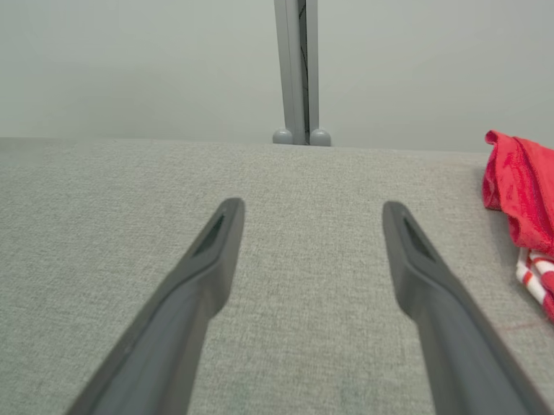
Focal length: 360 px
<question>I'd like the distance from the camera to point (327, 3). Measure in inches. Round it. Answer in a sentence.</question>
<answer>I'd say 20 inches.</answer>
<question>Depth of point (252, 2) from the viewer? Measure in inches. Round it. Tell me briefly.</question>
<answer>Roughly 21 inches.</answer>
<question>Can you tell me which is farther away, point (523, 168) or point (152, 80)? Answer in a sentence.</question>
<answer>Point (152, 80) is further.</answer>
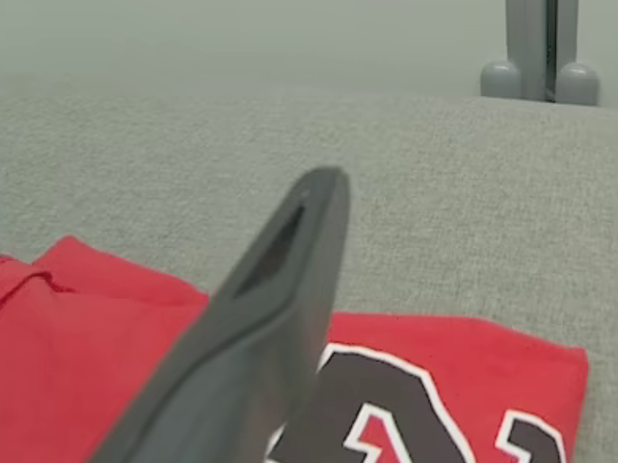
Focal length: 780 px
<question>I'd like the distance from the camera to point (141, 198). Measure in inches. Round it. Answer in a sentence.</question>
<answer>I'd say 14 inches.</answer>
<question>Depth of point (60, 101) from the viewer? Measure in inches. Round it. Tell me briefly.</question>
<answer>Roughly 19 inches.</answer>
<question>Can you tell me which is farther away, point (531, 272) or point (229, 365)? Answer in a sentence.</question>
<answer>Point (531, 272) is further.</answer>
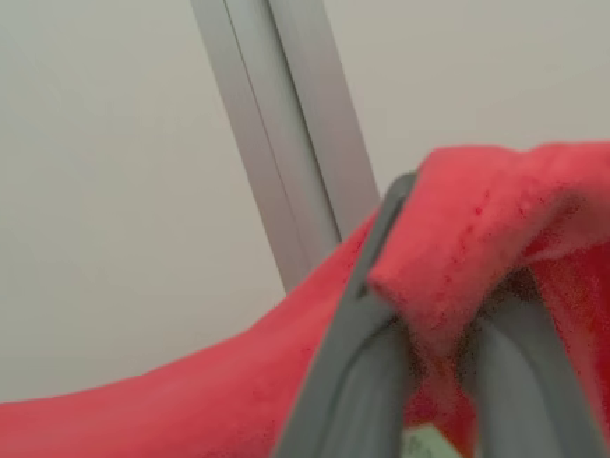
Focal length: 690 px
<question>I'd like the distance from the camera to point (557, 66). Measure in inches. Round it. Answer in a sentence.</question>
<answer>I'd say 13 inches.</answer>
<question>Depth of point (84, 231) from the viewer? Measure in inches. Round it. Tell me briefly.</question>
<answer>Roughly 18 inches.</answer>
